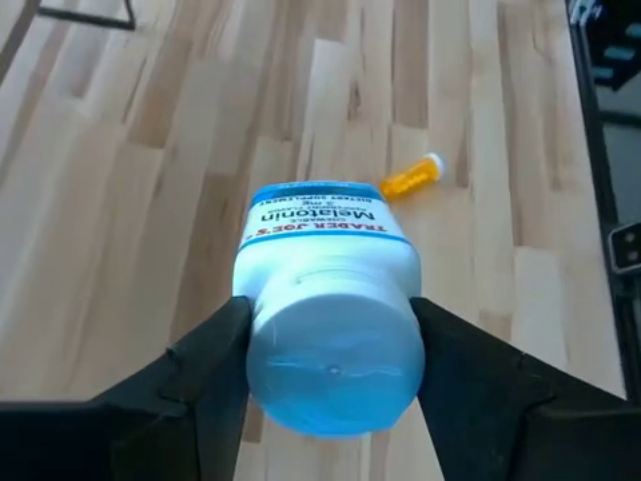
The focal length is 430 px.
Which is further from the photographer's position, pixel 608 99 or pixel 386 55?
pixel 608 99

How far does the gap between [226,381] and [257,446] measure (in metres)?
0.30

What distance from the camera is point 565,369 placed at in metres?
0.40

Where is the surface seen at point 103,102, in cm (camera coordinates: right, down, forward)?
(-22.0, -14.0, 42.7)

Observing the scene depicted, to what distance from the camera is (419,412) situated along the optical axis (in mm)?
366

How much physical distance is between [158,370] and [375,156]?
40.5 cm

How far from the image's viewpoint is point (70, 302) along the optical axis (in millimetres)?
353

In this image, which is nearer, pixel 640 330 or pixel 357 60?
pixel 640 330

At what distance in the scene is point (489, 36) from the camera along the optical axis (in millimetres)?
535

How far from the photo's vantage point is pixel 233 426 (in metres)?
0.08

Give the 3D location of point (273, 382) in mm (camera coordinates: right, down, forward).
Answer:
(-10, 30, 90)

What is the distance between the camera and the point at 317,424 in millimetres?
93

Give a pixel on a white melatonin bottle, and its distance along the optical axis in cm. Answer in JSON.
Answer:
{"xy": [327, 297], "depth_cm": 8.6}

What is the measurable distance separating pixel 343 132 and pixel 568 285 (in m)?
0.27

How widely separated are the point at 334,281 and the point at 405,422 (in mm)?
313

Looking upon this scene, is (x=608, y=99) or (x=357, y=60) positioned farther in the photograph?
(x=608, y=99)

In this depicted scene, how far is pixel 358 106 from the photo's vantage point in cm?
46.9

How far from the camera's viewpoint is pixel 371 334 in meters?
0.09
